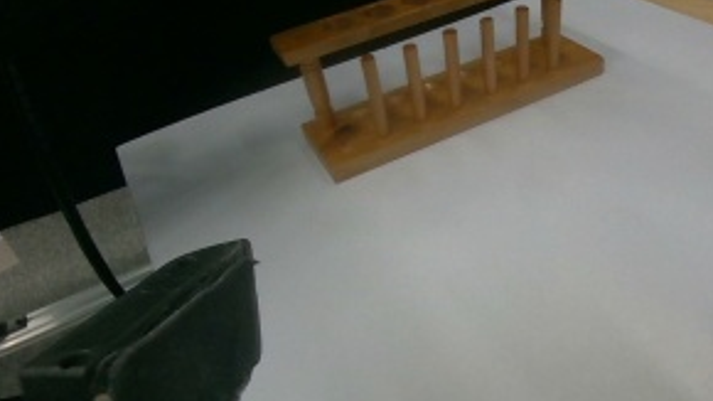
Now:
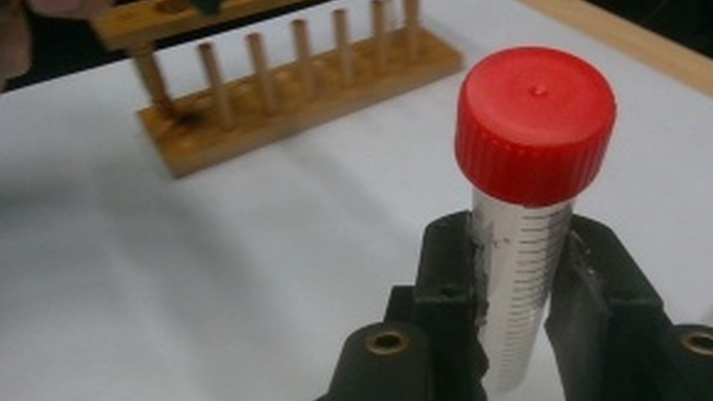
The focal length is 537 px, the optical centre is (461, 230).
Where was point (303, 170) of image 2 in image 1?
[453, 173]
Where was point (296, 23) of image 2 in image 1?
[447, 33]
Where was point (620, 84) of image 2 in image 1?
out of view
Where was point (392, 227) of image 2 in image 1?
[544, 225]
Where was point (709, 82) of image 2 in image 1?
out of view
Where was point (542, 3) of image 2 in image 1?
[679, 4]
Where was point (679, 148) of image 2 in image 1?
out of view
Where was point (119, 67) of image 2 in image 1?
[283, 88]
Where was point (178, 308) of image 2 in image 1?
[346, 299]
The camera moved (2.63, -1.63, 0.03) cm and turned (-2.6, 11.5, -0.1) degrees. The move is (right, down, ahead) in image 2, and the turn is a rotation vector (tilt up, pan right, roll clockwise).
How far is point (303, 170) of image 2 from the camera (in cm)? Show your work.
Match in image 1: (453, 173)
Lens distortion: small
With the camera's turn undone = (453, 173) rotated by (2.6, -11.5, 0.1) degrees = (343, 146)
Parallax in x = 343 - 303 = 40 px
Pixels from centre = 343 - 461 = -118 px
Depth = (focal length * move right - pixels from centre * move ahead) / parallax = (537 * 2.63 - (-118) * 0.03) / 40 = (1412.31 - (-3.54)) / 40 = 1415.85 / 40 = 35.4 cm
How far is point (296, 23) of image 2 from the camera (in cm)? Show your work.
Match in image 1: (447, 33)
Lens distortion: small
With the camera's turn undone = (447, 33) rotated by (2.6, -11.5, 0.1) degrees = (336, -1)
Parallax in x = 336 - 296 = 40 px
Pixels from centre = 336 - 461 = -125 px
Depth = (focal length * move right - pixels from centre * move ahead) / parallax = (537 * 2.63 - (-125) * 0.03) / 40 = (1412.31 - (-3.75)) / 40 = 1416.06 / 40 = 35.4 cm
